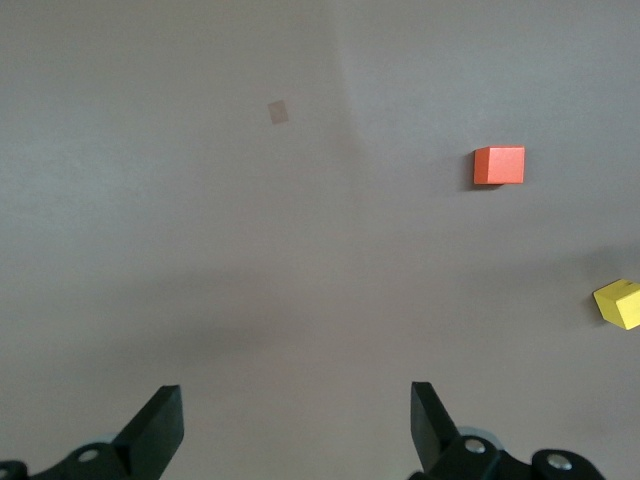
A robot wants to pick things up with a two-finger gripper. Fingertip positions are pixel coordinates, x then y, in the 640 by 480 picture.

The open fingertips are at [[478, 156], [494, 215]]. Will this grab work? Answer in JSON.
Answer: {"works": false, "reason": "finger_hits_object"}

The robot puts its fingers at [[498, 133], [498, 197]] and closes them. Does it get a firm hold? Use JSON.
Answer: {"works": true}

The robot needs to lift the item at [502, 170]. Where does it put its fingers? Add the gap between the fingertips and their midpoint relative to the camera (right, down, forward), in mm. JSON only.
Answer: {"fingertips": [[492, 191], [501, 139]], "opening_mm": 73, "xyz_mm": [243, -110, 539]}

